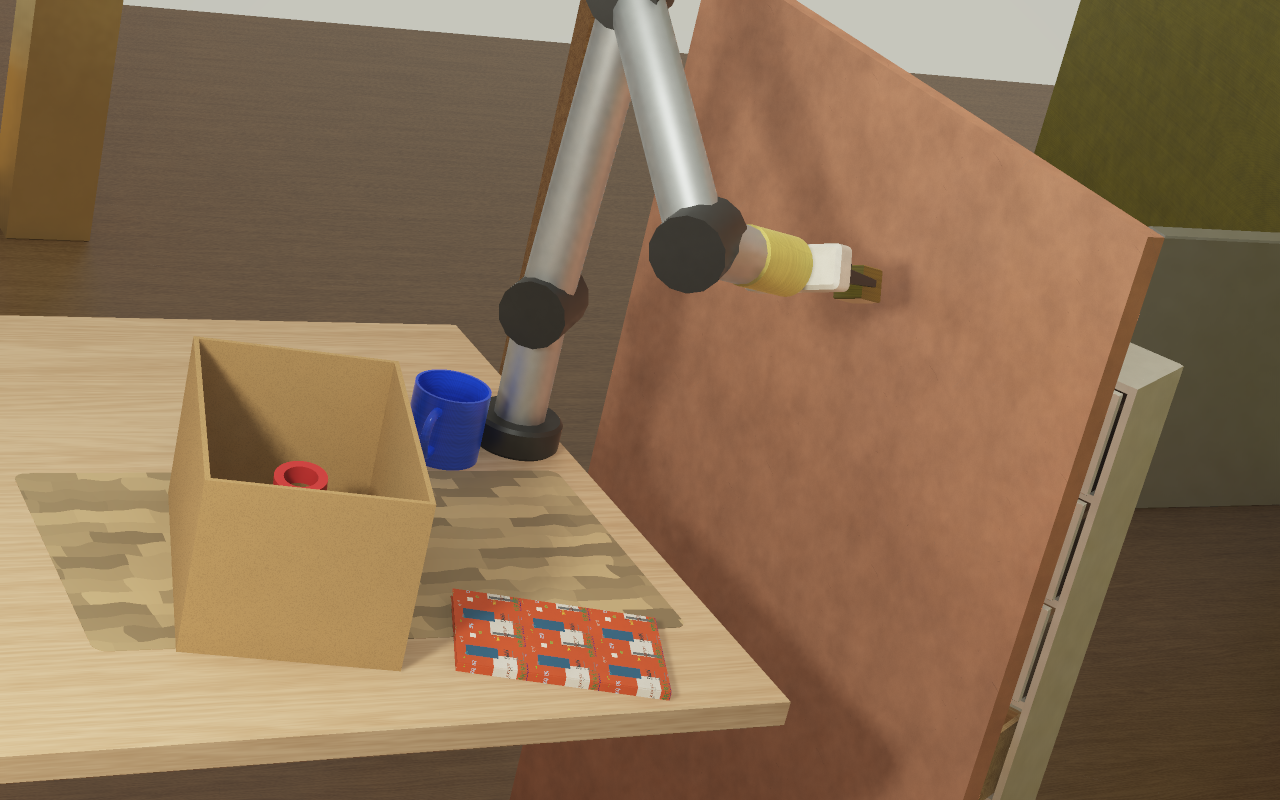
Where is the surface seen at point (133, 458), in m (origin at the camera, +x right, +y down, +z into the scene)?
(-0.509, 0.059, 2.385)

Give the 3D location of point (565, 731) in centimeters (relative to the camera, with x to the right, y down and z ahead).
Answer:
(-6.7, 29.8, 212.8)

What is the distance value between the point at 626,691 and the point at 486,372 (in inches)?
27.46

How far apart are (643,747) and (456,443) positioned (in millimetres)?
636

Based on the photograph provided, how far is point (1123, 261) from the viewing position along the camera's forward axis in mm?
2184

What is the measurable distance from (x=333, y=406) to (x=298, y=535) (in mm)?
301

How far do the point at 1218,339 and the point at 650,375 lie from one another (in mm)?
2259

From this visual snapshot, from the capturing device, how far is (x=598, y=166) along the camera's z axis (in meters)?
2.467

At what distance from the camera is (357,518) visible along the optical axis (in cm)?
204.9

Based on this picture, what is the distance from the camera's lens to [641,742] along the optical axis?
2.975 m

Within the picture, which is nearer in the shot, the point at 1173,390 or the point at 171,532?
the point at 171,532

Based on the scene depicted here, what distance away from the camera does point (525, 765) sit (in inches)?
128.33

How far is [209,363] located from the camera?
2.279m

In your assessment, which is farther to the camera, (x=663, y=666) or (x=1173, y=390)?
(x=1173, y=390)

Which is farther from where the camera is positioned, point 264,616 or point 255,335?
point 255,335

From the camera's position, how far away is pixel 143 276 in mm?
4954

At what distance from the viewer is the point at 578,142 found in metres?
2.456
